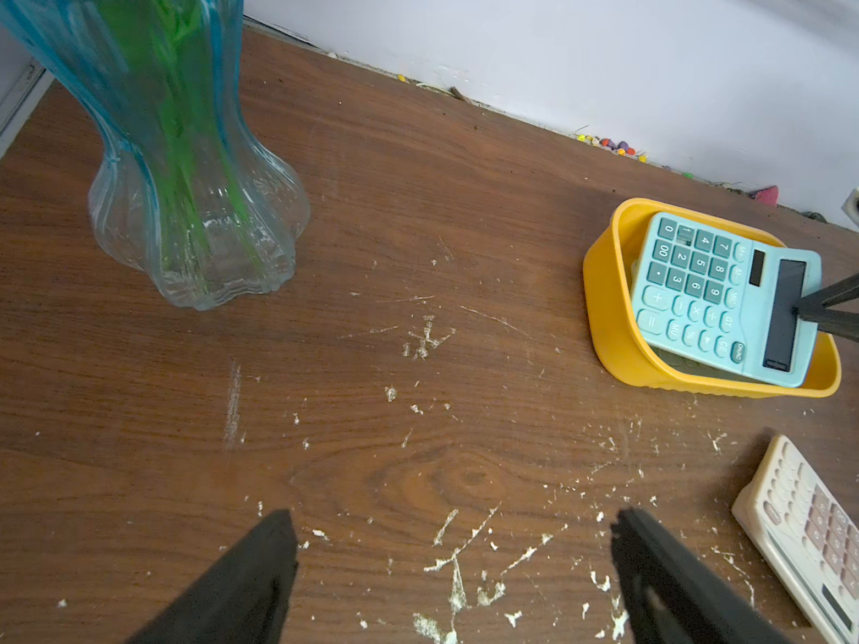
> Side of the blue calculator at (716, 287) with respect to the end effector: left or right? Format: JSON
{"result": "right"}
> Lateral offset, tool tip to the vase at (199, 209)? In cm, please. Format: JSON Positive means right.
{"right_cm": -13.0}
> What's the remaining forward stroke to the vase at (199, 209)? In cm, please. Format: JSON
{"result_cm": 13.4}
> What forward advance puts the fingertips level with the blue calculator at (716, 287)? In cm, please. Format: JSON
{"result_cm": 23.6}
